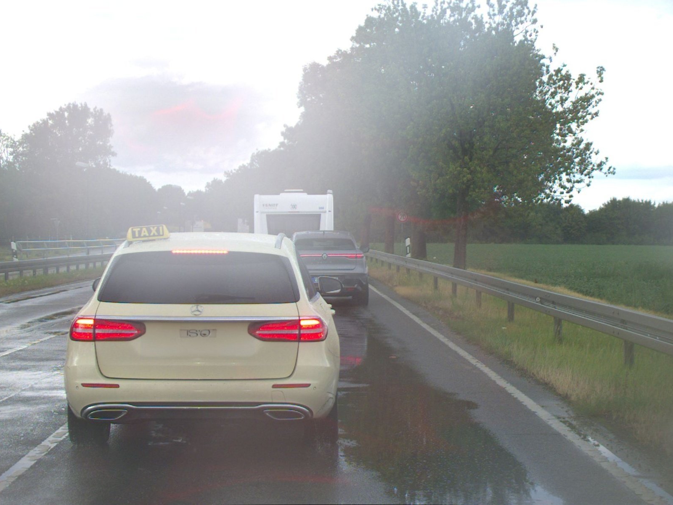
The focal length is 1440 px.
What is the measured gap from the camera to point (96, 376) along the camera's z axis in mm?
8852

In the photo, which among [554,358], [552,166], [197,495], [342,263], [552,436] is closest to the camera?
[197,495]

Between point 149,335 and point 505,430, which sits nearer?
point 149,335

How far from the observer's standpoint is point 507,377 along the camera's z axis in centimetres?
1480

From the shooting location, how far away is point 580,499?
8214 millimetres

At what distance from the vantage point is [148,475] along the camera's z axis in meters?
8.85

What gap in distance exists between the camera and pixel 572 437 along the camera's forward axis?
10576 millimetres

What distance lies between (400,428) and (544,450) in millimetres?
1563

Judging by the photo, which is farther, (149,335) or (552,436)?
(552,436)

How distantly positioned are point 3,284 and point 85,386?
100 feet

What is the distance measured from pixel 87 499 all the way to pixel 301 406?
4.61 ft

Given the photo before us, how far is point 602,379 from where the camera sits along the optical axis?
13566 mm

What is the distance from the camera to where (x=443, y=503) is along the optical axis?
8.27m

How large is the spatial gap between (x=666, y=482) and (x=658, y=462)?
91cm

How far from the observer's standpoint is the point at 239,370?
886cm

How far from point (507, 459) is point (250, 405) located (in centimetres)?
188

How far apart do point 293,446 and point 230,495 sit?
2.39 feet

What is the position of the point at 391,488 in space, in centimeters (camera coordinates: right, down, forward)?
(33, 139, 857)

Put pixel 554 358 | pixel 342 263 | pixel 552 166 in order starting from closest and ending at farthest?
pixel 554 358
pixel 342 263
pixel 552 166

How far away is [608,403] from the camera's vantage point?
11.8 metres

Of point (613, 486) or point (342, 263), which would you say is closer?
point (613, 486)

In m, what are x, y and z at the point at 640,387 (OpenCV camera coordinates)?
(2.69, 1.19, 12.77)

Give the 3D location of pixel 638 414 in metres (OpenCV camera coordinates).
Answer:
(2.35, 1.25, 11.20)
